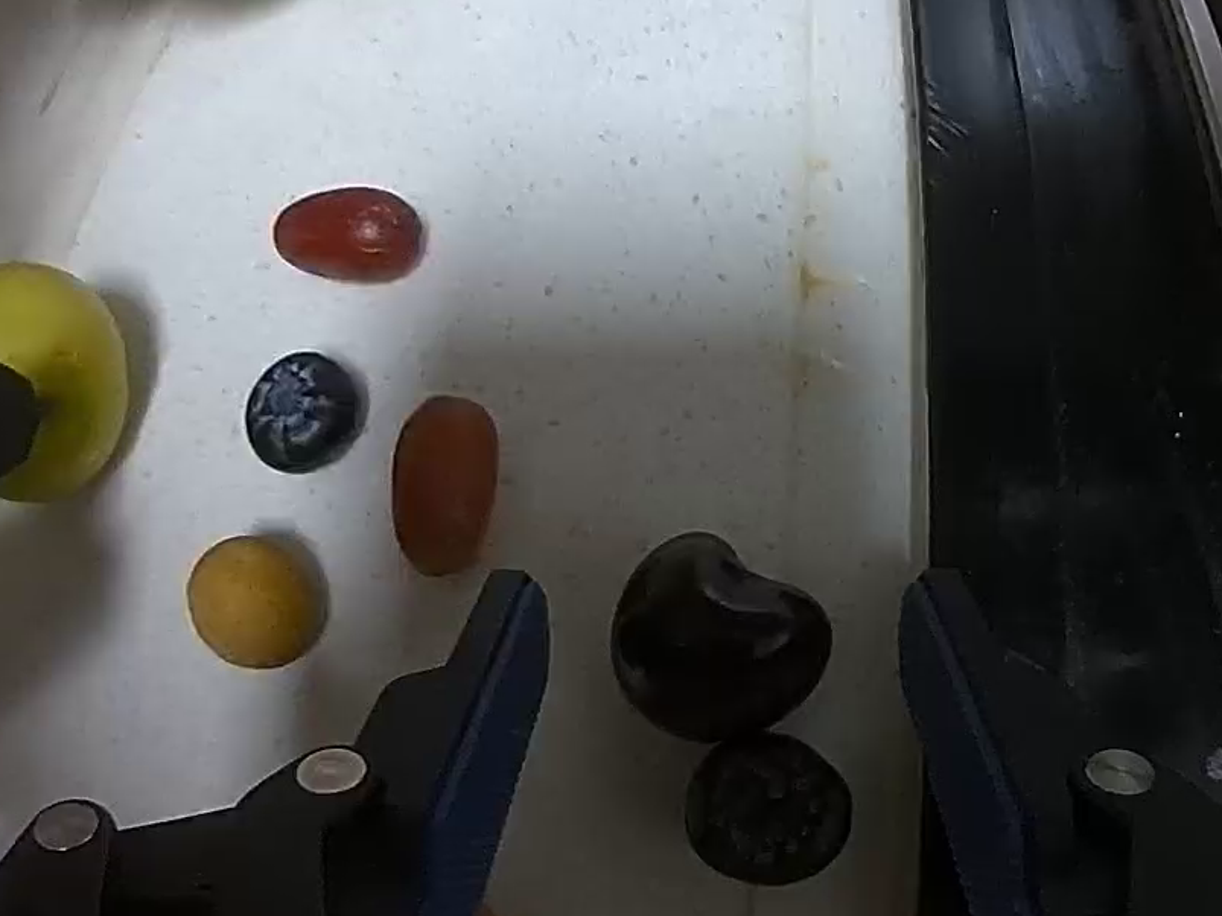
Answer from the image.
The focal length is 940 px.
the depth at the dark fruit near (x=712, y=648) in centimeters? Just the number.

11.7

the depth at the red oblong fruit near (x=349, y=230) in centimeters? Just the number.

16.8

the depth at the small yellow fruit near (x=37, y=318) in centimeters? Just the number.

14.1

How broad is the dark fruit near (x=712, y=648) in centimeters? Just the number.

2.8

